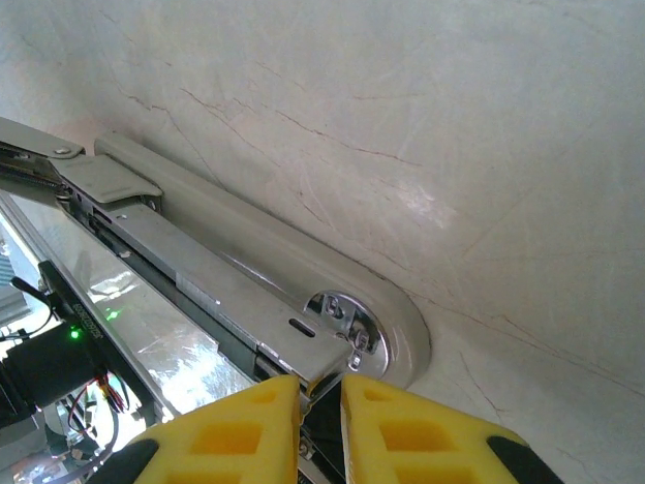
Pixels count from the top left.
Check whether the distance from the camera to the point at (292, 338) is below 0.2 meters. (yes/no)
Yes.
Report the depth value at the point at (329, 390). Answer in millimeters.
96 millimeters.
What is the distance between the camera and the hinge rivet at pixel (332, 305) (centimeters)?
10.6 centimeters.
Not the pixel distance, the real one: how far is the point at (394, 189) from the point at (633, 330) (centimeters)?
5.2 centimeters.
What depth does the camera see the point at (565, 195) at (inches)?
2.8 inches.
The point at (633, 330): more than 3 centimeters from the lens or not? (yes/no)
Yes.
